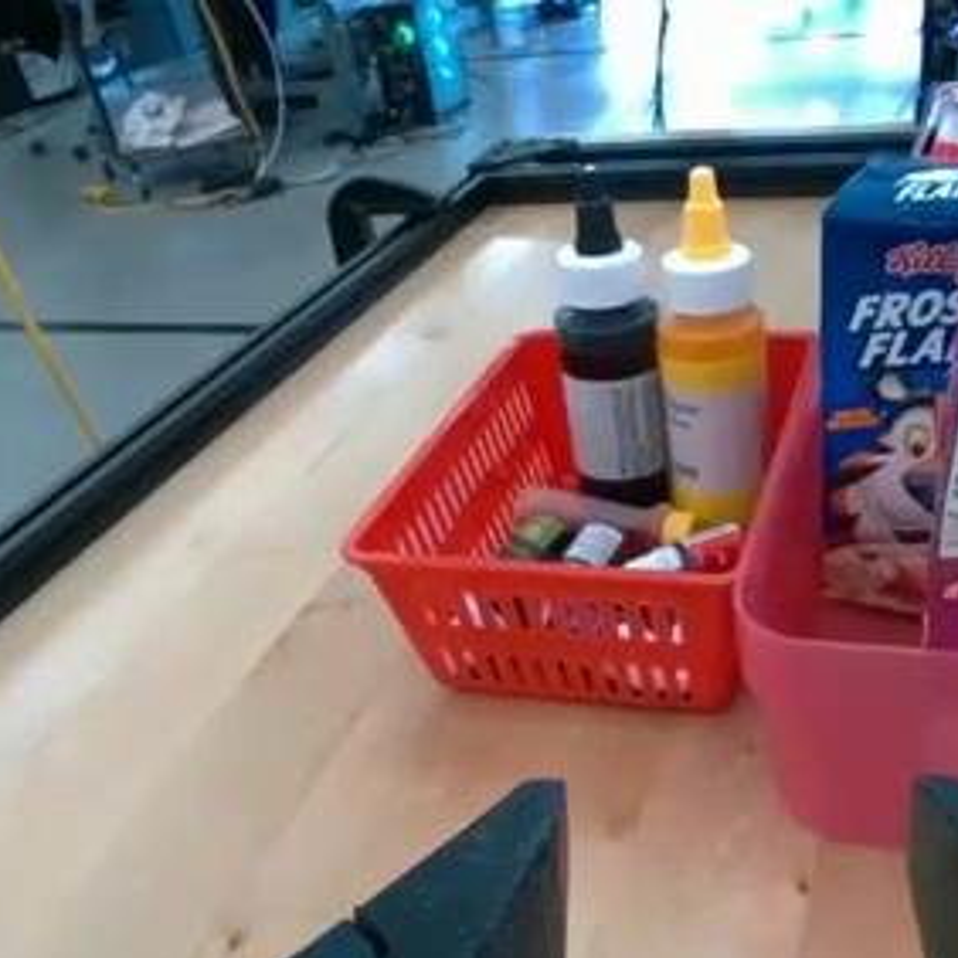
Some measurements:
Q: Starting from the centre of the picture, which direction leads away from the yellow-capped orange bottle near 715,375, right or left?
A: left
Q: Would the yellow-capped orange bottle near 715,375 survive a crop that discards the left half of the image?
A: yes
